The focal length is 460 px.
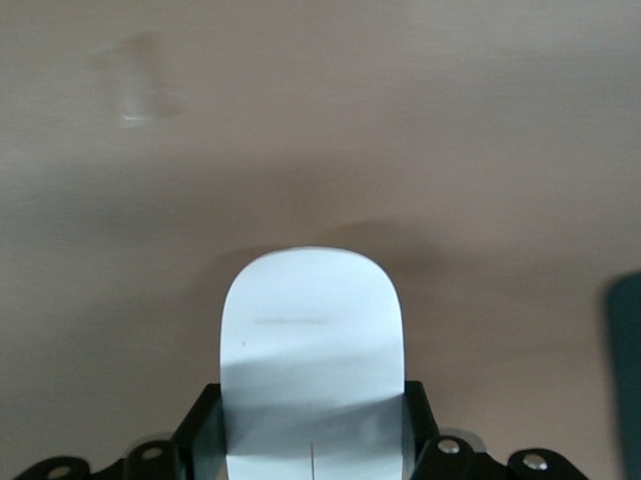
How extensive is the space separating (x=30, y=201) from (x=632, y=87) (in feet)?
0.755

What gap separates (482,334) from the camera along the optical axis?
18.9cm

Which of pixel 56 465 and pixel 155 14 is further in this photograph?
pixel 155 14

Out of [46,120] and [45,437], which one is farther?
[45,437]

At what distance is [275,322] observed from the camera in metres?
0.147

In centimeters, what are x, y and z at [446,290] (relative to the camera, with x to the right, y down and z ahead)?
(5.1, 2.0, 18.5)

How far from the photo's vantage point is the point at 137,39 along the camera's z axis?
16.3 centimetres

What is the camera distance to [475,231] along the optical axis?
17.9cm

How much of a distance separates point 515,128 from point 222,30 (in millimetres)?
113

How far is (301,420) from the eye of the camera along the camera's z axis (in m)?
0.149

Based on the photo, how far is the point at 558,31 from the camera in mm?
160

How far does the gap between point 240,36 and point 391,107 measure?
2.34 inches

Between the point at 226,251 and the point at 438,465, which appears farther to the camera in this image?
the point at 226,251

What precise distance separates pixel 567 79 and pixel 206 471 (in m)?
0.180

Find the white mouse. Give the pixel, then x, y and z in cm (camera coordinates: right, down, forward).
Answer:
[310,342], at (-0.3, 3.2, 14.6)

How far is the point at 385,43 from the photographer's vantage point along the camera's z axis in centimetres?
16.2

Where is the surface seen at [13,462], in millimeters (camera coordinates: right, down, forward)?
(-131, 95, 204)

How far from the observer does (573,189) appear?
0.572 ft
